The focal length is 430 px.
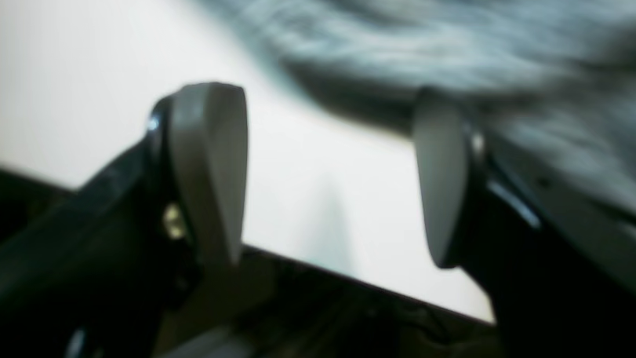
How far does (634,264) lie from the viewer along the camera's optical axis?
5.7cm

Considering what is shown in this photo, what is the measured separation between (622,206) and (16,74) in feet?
0.95

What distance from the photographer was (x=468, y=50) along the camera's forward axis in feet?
0.54

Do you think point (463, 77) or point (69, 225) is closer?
point (69, 225)

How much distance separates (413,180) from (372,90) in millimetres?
40

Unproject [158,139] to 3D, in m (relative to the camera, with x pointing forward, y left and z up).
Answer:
(0.082, 0.030, 0.008)

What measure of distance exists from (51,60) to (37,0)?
37 millimetres

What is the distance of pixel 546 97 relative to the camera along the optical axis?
0.16 meters

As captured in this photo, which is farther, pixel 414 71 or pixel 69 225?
pixel 414 71

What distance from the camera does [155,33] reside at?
0.21 m

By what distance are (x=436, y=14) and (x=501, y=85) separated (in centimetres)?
4.0

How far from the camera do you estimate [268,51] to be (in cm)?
19.0

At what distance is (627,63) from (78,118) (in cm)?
24.2

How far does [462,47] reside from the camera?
0.17 metres

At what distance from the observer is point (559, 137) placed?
0.16 m

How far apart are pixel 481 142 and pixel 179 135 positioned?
5.7 centimetres

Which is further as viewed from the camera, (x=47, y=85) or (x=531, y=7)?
(x=47, y=85)

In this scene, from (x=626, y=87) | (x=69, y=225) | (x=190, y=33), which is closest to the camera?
(x=69, y=225)

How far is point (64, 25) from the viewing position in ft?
0.74

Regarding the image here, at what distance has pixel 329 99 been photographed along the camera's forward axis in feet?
0.59

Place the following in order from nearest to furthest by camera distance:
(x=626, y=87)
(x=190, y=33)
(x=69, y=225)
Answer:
(x=69, y=225)
(x=626, y=87)
(x=190, y=33)

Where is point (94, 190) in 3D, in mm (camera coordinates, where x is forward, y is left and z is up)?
(77, 39, -2)

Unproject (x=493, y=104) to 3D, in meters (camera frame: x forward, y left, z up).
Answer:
(0.161, -0.067, 0.028)
